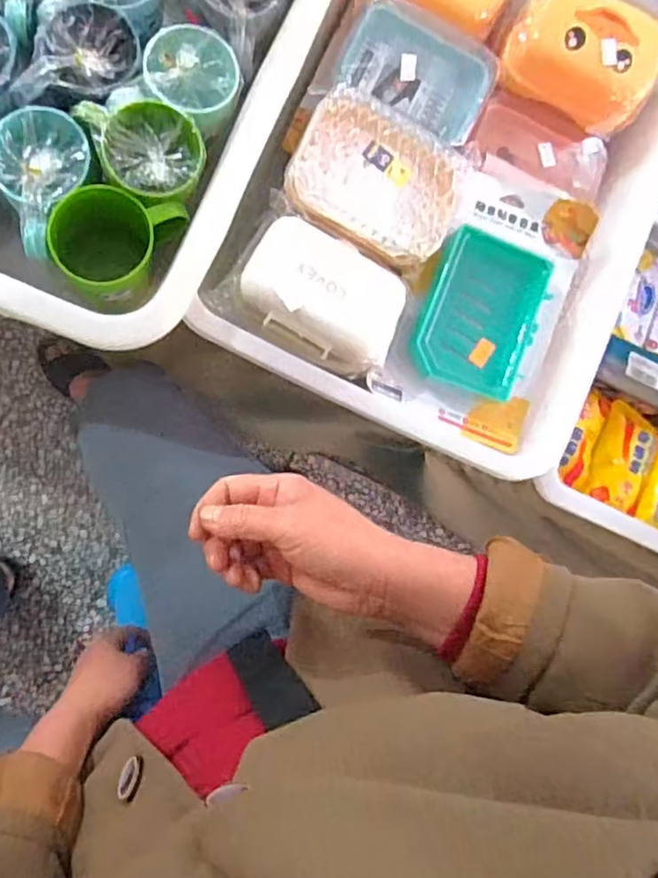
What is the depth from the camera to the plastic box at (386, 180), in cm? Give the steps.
Edges: (301, 137), (452, 224)
True span parallel to the image plane ≈ 13.8 cm
Apparent span = √((452 − 301)² + (224 − 137)²) = 174 px
Focal length ≈ 630 px
Depth = focal length × true span / apparent span = 630 × 13.8 / 174 = 50.0 cm
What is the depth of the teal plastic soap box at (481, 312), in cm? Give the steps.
Edges: (508, 241), (453, 387)
True span parallel to the image plane ≈ 12.8 cm
Apparent span = √((508 − 453)² + (387 − 241)²) = 156 px
Depth = focal length × true span / apparent span = 630 × 12.8 / 156 = 51.7 cm
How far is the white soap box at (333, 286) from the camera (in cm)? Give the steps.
Edges: (252, 249), (391, 343)
True span parallel to the image plane ≈ 13.1 cm
Apparent span = √((391 − 252)² + (343 − 249)²) = 168 px
Depth = focal length × true span / apparent span = 630 × 13.1 / 168 = 49.1 cm
